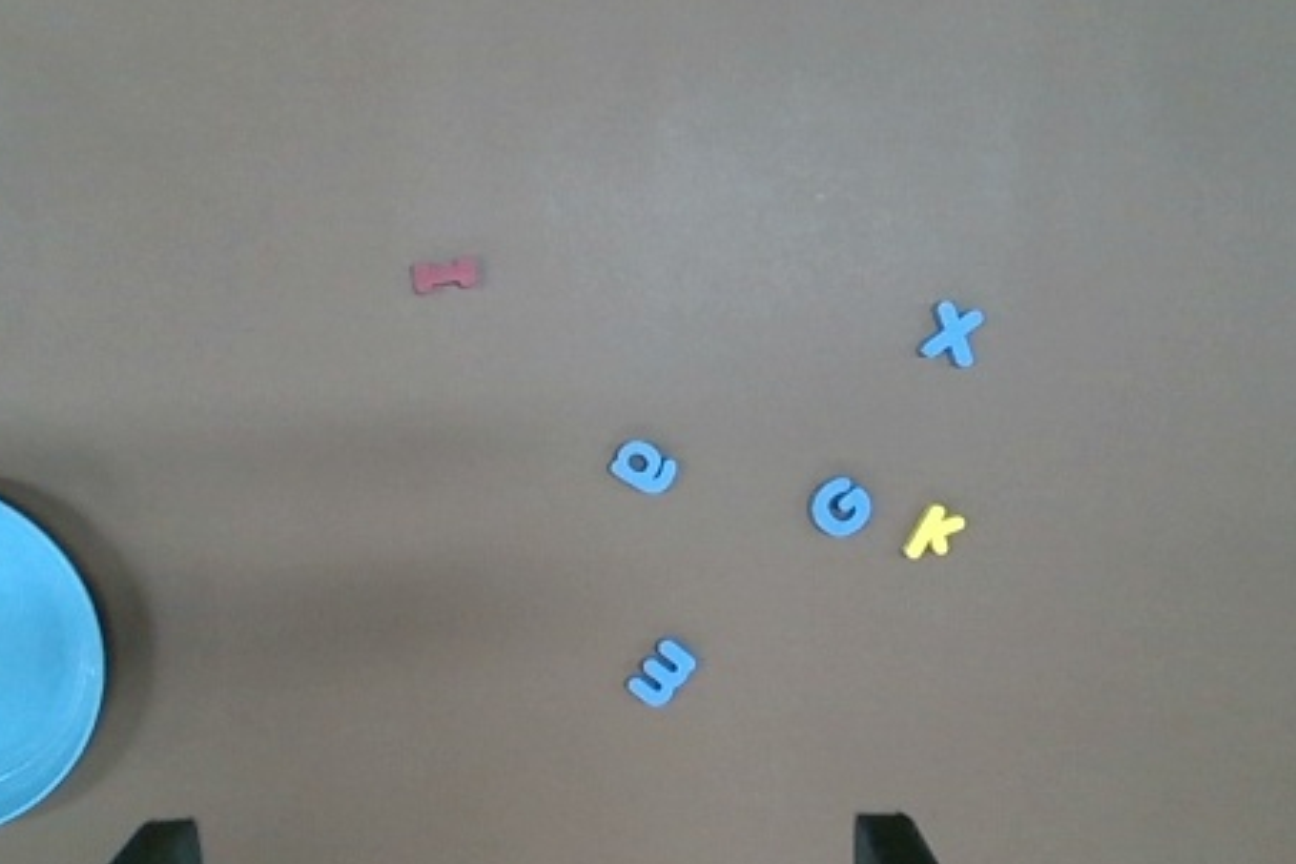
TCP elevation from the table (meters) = 0.445
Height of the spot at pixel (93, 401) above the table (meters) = 0.000
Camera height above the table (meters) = 0.601
